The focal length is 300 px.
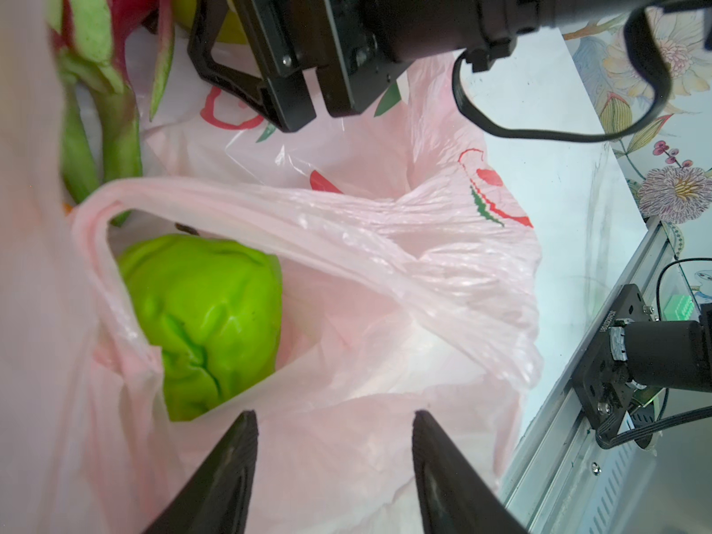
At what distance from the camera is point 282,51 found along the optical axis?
10.6 cm

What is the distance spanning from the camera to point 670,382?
32.3 centimetres

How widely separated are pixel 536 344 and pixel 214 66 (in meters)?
0.325

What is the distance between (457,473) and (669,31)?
0.668 metres

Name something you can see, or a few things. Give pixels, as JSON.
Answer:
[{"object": "dragon fruit", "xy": [107, 92]}, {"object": "green fruit", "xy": [209, 319]}]

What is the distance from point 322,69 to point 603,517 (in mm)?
416

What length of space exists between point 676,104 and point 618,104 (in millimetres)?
67

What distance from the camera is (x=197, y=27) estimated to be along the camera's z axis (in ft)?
0.428

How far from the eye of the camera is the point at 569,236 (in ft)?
1.206

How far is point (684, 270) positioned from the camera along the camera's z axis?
1.782 feet

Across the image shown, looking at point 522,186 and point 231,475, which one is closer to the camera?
point 231,475

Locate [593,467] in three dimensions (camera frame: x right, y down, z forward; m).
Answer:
(0.223, 0.177, 0.304)

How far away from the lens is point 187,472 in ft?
0.427

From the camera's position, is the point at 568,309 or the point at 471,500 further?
the point at 568,309

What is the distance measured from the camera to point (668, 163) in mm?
506

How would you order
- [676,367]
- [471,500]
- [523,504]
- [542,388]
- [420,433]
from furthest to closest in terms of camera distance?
[676,367], [542,388], [523,504], [420,433], [471,500]

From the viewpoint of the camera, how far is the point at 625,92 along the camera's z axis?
1.654ft

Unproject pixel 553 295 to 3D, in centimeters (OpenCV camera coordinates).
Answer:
(20.3, 2.7, 32.6)
